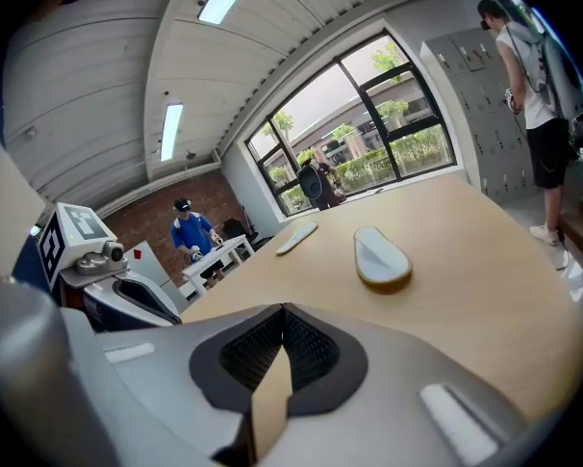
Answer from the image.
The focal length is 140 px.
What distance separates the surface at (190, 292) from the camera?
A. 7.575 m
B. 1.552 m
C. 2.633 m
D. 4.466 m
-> C. 2.633 m
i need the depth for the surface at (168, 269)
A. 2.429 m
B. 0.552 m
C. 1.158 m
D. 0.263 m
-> A. 2.429 m
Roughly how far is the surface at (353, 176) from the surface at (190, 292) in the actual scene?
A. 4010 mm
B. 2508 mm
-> A. 4010 mm
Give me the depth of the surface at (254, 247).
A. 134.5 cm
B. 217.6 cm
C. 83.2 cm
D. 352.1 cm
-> D. 352.1 cm
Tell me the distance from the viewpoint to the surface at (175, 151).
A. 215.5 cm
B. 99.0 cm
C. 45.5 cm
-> A. 215.5 cm
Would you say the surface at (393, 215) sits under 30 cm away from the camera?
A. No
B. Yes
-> A. No
